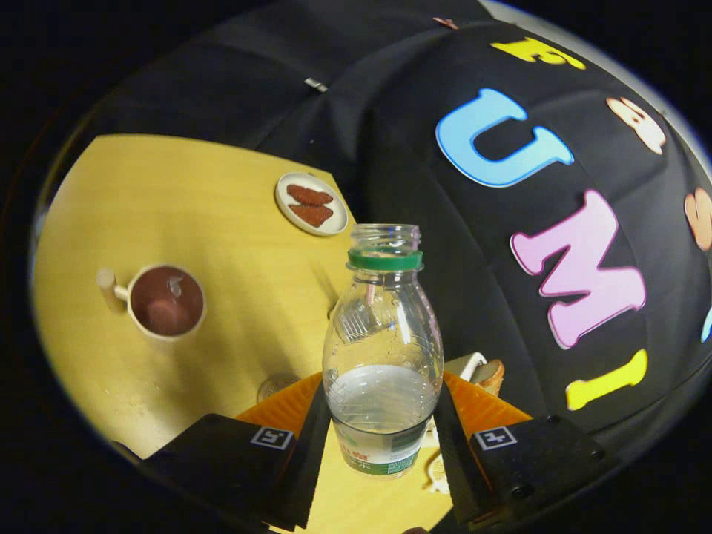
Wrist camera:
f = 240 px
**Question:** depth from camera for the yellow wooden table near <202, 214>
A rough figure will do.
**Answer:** Around 0.37 meters

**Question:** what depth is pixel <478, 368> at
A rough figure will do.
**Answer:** Around 0.33 meters

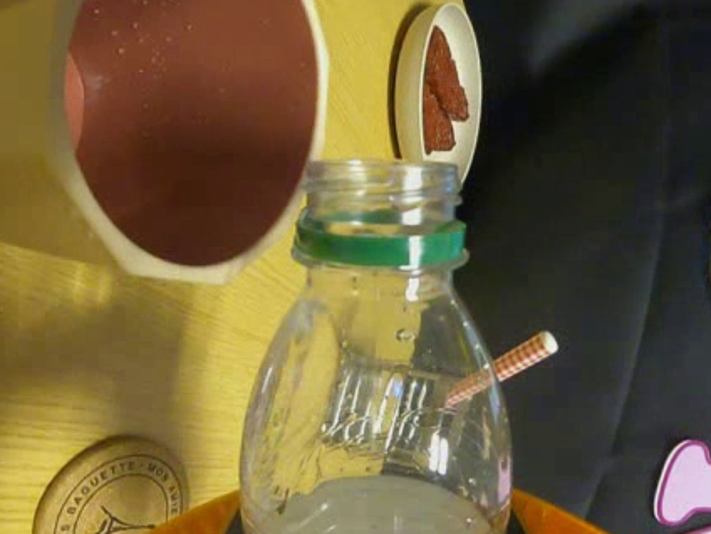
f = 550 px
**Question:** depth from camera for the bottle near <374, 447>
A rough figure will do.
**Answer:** Around 0.10 meters

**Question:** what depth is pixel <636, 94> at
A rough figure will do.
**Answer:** Around 0.63 meters

